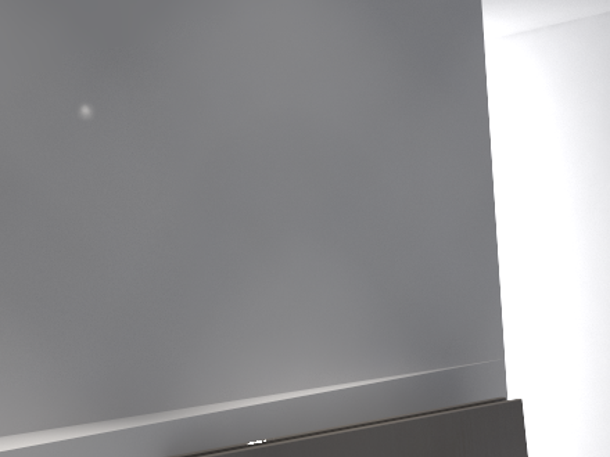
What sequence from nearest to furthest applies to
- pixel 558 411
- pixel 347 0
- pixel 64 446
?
pixel 64 446 < pixel 347 0 < pixel 558 411

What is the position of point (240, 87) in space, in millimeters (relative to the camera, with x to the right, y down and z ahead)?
(-158, -344, 3007)

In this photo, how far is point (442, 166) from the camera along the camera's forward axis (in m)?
3.39

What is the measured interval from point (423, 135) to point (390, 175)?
166 mm

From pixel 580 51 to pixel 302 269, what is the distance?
1.85 meters

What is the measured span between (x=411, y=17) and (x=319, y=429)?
3.81 feet

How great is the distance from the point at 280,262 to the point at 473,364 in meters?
0.69

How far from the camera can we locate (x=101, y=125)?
2.78 metres

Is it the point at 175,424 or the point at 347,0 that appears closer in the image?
the point at 175,424

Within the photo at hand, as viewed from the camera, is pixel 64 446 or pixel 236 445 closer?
pixel 64 446

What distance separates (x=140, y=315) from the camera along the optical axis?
2823 millimetres

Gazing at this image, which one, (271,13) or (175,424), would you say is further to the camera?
(271,13)

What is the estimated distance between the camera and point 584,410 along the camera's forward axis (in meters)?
4.53

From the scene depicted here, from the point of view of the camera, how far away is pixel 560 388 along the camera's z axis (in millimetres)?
4618

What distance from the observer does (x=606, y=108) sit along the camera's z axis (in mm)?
4375

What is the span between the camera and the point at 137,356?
9.23ft

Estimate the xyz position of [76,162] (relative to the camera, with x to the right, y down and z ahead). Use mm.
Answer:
(-511, -147, 2744)

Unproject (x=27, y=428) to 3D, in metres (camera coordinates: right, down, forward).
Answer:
(-0.60, 0.43, 2.65)

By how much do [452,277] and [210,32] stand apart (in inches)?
38.5

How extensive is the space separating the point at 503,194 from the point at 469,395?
1.57m

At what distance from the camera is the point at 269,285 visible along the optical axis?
3034 mm

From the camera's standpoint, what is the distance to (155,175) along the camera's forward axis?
286 cm

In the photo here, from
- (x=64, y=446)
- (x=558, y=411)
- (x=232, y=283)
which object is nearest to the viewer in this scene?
(x=64, y=446)
